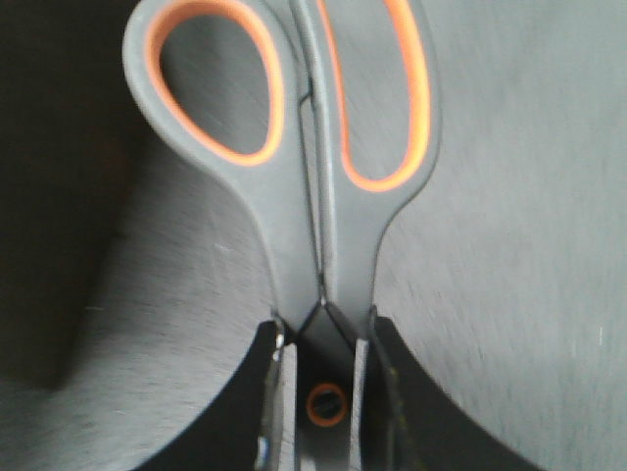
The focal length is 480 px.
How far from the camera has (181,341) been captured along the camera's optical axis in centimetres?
32.9

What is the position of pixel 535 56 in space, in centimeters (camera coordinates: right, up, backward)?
(21.5, 16.7, -47.8)

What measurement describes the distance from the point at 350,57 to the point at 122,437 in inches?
14.41

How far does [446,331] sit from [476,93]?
0.233m

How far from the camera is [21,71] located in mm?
211

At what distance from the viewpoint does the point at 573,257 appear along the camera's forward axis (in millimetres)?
386

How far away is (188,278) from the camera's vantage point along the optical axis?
0.349 m

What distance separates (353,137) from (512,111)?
0.155 meters

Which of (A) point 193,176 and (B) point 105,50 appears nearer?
(B) point 105,50

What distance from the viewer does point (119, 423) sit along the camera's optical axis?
30.5cm

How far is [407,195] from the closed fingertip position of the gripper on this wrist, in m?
0.045

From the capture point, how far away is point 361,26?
47.8 centimetres

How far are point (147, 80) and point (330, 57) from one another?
4.3cm

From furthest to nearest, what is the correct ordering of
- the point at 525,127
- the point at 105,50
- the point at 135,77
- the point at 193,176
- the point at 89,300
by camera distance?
the point at 525,127
the point at 193,176
the point at 89,300
the point at 105,50
the point at 135,77

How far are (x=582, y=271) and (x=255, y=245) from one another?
258 mm

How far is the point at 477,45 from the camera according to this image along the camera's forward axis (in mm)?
479

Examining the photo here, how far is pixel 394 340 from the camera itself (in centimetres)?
9.8

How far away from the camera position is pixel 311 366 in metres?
0.114

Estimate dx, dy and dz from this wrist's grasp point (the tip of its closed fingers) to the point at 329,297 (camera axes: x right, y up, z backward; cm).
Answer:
(0.2, 1.4, -0.1)

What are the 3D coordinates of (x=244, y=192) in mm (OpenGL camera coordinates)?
(-17, 8, -112)

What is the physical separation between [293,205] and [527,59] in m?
0.450

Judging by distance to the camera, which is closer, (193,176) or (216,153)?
(216,153)

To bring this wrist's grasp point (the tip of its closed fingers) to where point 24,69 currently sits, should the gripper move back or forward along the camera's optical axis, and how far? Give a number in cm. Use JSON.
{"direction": "forward", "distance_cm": 9.5}

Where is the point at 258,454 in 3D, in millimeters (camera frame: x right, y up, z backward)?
(-8, -31, -65)

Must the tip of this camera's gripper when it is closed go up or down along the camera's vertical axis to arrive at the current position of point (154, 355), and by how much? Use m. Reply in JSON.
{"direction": "down", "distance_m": 0.055}

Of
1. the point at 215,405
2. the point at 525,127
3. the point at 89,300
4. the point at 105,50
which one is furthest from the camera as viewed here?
the point at 525,127

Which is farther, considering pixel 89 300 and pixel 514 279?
pixel 514 279
